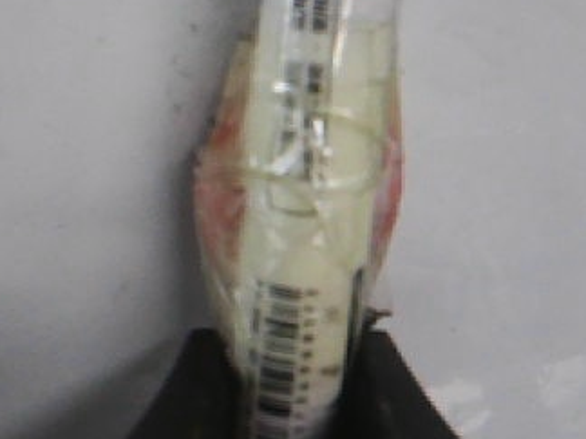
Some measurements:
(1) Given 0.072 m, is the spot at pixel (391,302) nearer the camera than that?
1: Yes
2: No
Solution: 2
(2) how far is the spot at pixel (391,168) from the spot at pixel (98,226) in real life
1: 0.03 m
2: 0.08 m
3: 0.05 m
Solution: 3
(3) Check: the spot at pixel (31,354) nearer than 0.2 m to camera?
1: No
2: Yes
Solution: 2
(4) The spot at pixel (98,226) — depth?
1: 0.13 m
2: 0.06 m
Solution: 1
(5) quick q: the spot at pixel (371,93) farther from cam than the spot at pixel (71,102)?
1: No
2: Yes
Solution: 1
